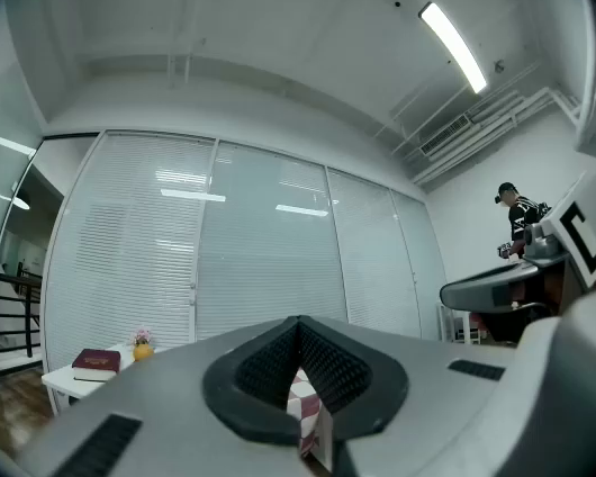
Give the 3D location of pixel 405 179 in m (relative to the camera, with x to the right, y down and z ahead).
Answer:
(1.758, -0.945, 2.416)

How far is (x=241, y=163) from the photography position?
126.7 cm

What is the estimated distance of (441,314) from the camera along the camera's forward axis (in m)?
1.732

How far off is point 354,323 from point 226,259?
1.066 meters

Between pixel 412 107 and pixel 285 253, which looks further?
pixel 412 107

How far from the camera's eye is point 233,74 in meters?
1.467

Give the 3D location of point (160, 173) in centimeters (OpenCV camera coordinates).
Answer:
(-98.8, -45.3, 96.2)

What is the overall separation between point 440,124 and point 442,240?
6.124 ft

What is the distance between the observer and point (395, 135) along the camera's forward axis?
2.246 metres

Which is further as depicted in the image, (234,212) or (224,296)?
(234,212)

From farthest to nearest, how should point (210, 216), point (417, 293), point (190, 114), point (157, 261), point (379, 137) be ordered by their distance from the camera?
point (379, 137) > point (417, 293) > point (190, 114) > point (210, 216) > point (157, 261)

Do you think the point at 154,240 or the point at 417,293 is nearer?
the point at 154,240

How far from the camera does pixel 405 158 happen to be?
2.587 meters

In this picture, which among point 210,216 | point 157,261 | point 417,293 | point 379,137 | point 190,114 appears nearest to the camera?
point 157,261

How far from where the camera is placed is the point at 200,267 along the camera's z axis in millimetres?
938

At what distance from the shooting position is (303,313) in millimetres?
1113

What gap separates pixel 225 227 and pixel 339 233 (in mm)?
916

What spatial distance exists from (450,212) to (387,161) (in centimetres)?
134.6

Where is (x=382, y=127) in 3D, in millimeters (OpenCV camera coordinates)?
(1294, -1657, 2116)

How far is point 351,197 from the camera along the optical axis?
167.5 cm

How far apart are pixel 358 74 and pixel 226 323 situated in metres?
2.734

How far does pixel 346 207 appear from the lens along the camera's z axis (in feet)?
5.234

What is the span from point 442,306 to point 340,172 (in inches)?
84.86
